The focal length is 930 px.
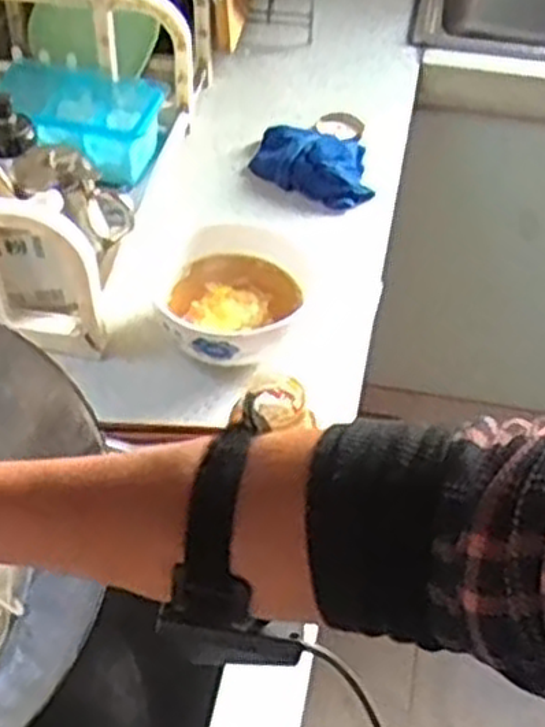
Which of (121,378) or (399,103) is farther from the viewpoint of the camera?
(399,103)

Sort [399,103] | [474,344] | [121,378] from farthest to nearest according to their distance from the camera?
[474,344]
[399,103]
[121,378]

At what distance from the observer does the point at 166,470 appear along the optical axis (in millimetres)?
387

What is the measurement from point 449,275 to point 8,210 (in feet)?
3.12

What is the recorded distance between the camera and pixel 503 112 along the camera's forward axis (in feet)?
4.36

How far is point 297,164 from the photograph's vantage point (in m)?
1.06

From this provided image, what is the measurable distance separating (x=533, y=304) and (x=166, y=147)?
76.7cm

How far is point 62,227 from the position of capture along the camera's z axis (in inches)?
30.81

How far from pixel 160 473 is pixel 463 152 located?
1.12 m

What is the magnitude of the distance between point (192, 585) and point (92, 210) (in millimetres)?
598

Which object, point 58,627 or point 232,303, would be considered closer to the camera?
point 58,627

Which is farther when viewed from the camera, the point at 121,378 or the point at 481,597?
the point at 121,378

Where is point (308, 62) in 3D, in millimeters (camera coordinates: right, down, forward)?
(44, -388, 1264)

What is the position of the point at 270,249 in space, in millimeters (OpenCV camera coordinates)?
(-3, -108, 922)

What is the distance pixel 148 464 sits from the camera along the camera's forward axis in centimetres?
39.3

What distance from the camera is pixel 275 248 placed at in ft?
3.02

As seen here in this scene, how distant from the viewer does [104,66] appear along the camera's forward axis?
42.96 inches

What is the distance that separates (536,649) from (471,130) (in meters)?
1.16

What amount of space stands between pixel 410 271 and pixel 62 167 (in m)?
0.81

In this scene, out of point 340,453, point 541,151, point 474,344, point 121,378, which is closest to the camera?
point 340,453

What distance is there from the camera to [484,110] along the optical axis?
1337 millimetres

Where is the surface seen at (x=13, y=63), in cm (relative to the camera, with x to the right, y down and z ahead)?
(-29.3, -33.4, 106.8)

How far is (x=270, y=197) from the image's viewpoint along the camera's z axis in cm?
105.5
